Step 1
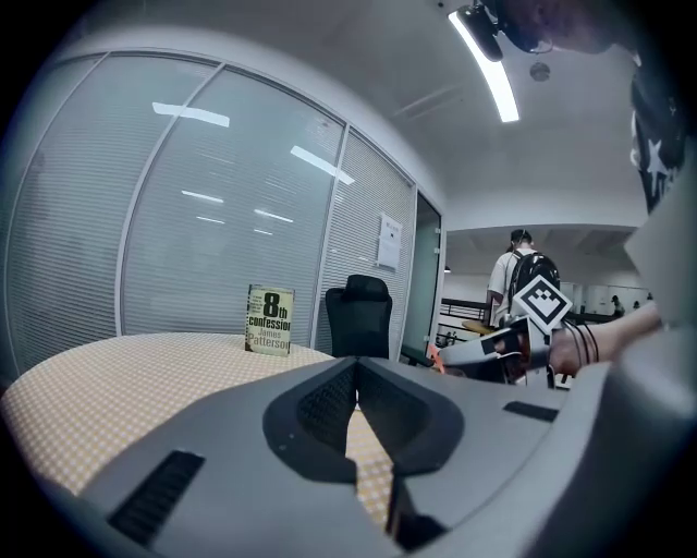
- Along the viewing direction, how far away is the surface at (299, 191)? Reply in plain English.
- Roughly 3.0 feet from the viewpoint.
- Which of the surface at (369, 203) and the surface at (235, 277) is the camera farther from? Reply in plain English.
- Looks like the surface at (369, 203).
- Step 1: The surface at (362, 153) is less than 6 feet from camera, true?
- Yes
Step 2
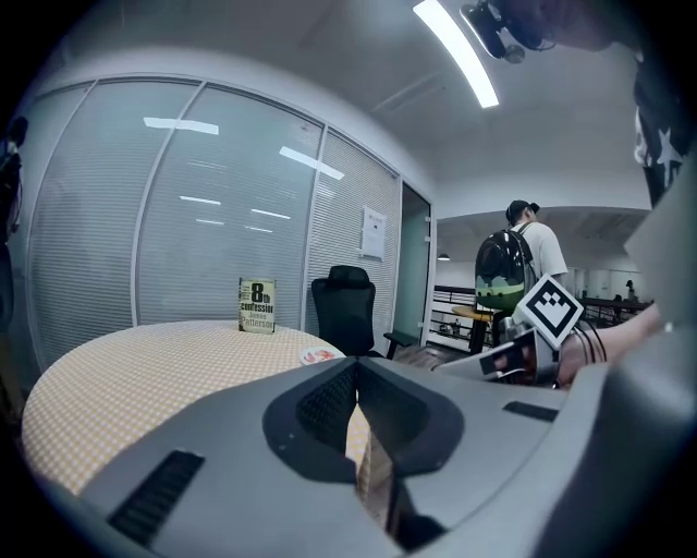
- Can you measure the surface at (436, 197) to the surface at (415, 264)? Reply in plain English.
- 3.9 feet or so.
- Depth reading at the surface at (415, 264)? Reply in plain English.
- It's roughly 8.1 feet from the lens.
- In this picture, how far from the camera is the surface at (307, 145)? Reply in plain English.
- Roughly 3.5 feet from the viewpoint.
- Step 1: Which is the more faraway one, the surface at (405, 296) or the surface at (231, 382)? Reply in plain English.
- The farther one is the surface at (405, 296).
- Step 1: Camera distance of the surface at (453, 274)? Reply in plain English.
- Estimated at 12.3 feet.
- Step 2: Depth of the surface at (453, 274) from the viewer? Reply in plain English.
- 12.3 feet or so.
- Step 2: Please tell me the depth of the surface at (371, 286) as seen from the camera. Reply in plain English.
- Estimated at 4.3 feet.
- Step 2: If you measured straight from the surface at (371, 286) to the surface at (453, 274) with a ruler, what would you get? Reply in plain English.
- It comes to 11.3 feet.
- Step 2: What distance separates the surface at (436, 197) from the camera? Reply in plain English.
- Maybe 7.8 feet.
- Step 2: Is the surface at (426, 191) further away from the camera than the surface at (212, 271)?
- Yes
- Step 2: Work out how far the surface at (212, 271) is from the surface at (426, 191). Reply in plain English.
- It comes to 9.0 feet.
